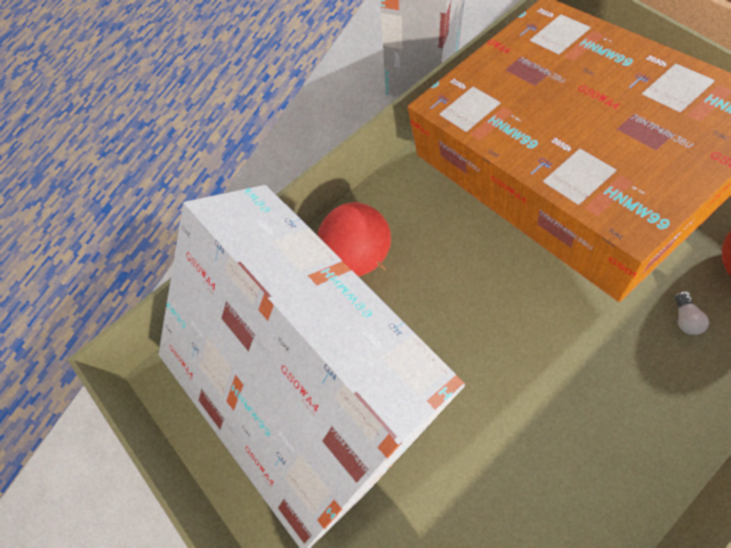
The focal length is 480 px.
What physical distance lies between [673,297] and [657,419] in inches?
4.33

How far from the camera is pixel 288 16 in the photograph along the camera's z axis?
1.511m

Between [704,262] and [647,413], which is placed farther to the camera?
[704,262]

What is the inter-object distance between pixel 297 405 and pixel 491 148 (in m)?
0.234

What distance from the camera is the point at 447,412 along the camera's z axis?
0.401 metres

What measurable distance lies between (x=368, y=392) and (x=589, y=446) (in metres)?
0.236

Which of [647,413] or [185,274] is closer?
[185,274]

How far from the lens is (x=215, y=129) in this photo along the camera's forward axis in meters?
1.361

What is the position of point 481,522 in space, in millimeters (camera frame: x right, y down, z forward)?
(90, 192, 369)

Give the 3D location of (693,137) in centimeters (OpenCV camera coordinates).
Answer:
(22.5, -9.4, 32.7)

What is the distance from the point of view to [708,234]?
1.451ft

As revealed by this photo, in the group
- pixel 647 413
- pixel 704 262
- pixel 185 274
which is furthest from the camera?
pixel 704 262

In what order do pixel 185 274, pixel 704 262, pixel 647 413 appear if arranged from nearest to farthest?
pixel 185 274
pixel 647 413
pixel 704 262

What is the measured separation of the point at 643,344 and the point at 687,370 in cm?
3.8

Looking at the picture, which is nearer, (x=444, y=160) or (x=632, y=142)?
(x=632, y=142)

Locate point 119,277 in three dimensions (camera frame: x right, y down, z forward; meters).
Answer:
(-0.622, 0.010, 1.204)

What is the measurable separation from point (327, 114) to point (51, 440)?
41.9 centimetres

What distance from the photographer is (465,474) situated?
1.254ft

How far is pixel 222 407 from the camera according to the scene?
0.352 metres

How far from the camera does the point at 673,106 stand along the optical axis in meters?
0.342

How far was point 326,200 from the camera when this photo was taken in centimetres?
47.2

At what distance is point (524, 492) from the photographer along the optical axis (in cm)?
37.4

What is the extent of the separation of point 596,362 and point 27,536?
19.59 inches
